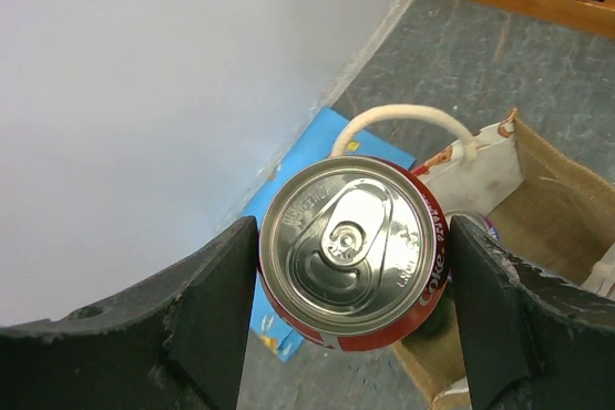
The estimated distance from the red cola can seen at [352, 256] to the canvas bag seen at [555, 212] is 39.1 cm.
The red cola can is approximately 5.6 cm in width.
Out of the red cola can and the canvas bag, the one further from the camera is the canvas bag.
